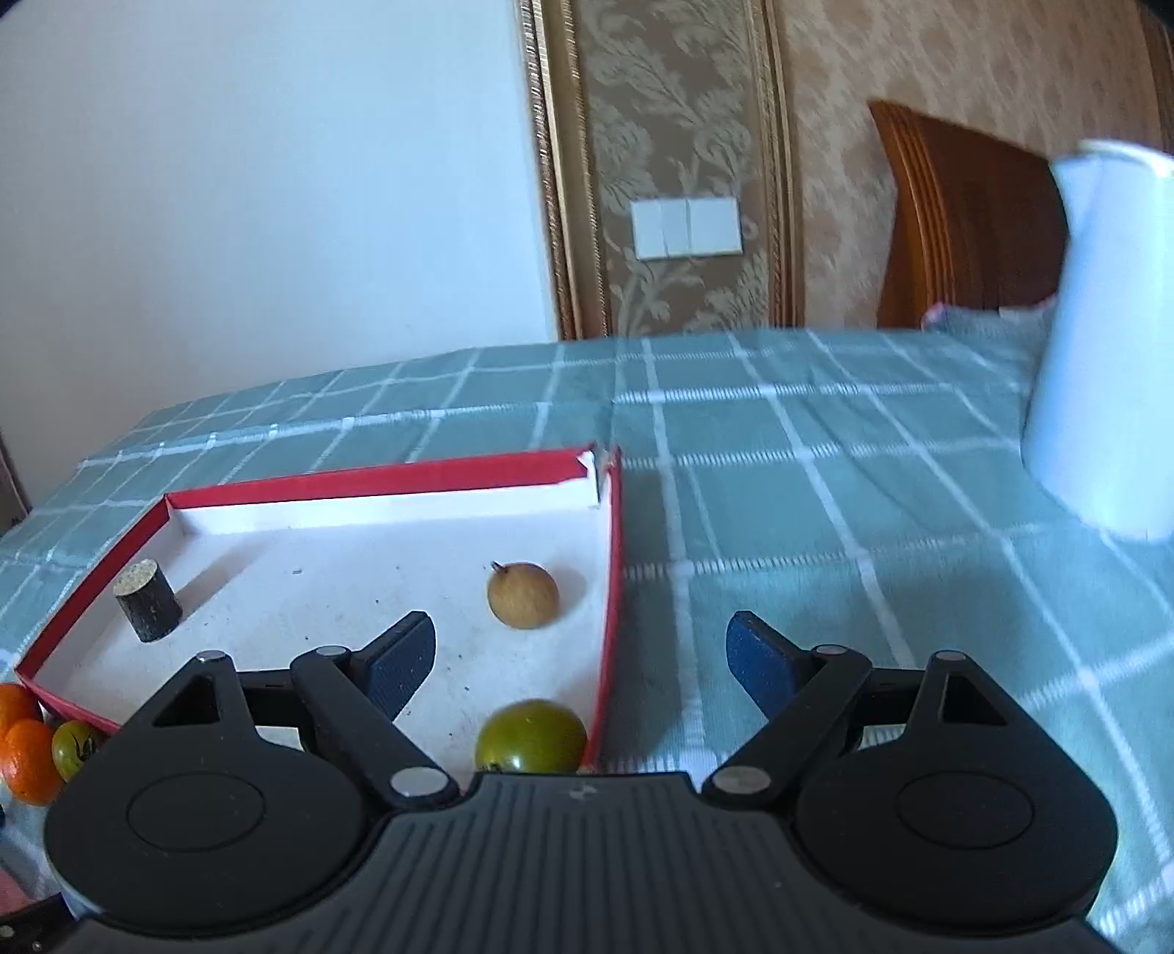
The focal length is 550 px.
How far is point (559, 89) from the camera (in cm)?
60.5
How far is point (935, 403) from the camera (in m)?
0.375
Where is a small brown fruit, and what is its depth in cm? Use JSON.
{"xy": [523, 595], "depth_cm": 21.2}
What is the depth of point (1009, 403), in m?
0.364
